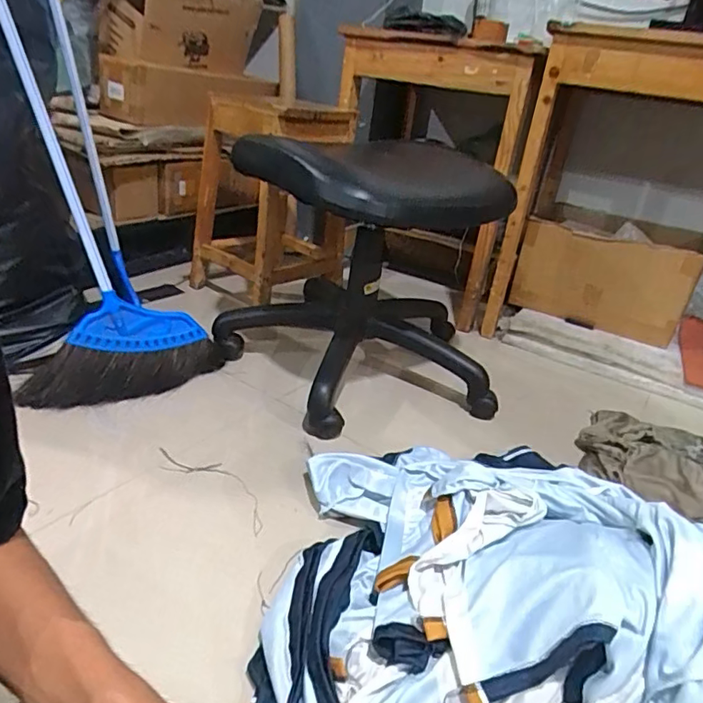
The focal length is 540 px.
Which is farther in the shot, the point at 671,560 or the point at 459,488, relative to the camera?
the point at 459,488

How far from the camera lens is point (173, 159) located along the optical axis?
5.335ft

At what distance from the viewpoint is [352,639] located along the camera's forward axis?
1.928 ft

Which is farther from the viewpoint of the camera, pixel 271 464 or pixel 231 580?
pixel 271 464

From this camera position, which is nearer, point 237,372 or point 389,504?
point 389,504

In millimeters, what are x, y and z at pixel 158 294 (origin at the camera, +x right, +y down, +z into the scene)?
(-550, -162, 1548)

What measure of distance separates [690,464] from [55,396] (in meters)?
1.186

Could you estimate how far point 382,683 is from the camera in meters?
0.552

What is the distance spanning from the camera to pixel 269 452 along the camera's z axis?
38.04 inches

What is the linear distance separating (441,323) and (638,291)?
549 millimetres

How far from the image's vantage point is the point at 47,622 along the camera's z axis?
0.324 m

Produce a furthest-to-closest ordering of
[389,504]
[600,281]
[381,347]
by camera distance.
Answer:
1. [600,281]
2. [381,347]
3. [389,504]

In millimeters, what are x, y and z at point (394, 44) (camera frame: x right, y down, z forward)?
(111, -800, 1418)

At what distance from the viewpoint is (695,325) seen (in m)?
1.668

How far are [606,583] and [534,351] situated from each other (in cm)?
99.3

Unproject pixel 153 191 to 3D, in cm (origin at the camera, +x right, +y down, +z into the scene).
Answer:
(-60.8, -49.2, 167.6)

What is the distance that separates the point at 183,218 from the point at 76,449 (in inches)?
39.59

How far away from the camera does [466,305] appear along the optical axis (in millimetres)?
1518

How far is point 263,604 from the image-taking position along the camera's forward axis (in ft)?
2.239

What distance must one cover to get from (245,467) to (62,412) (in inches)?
14.64

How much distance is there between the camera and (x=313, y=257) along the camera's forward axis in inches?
65.84

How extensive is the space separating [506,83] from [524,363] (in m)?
0.730

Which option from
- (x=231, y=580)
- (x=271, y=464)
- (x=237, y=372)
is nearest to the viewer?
(x=231, y=580)
